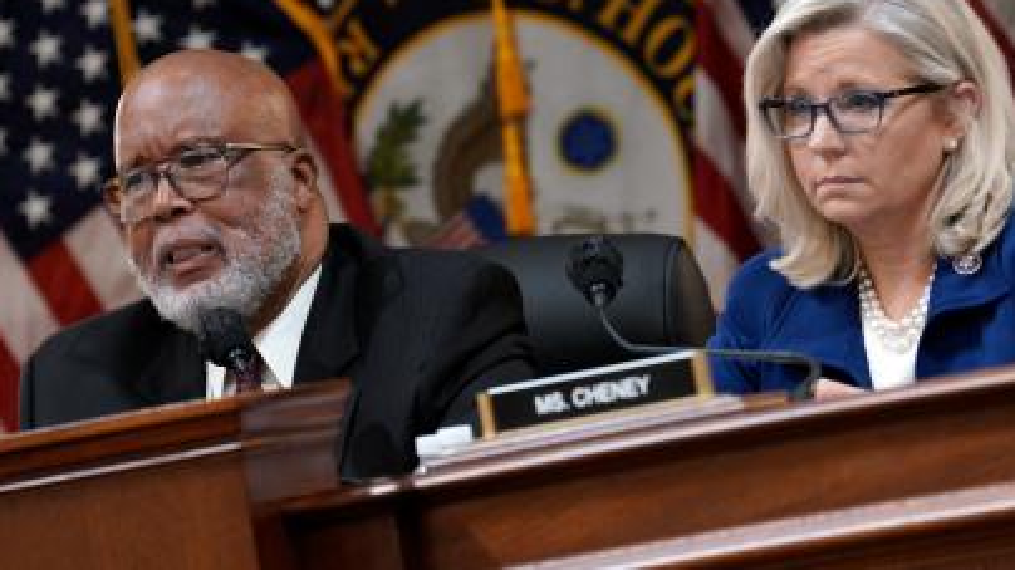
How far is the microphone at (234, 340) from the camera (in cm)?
565.2
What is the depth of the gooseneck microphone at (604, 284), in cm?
529.7
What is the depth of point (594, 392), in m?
4.301
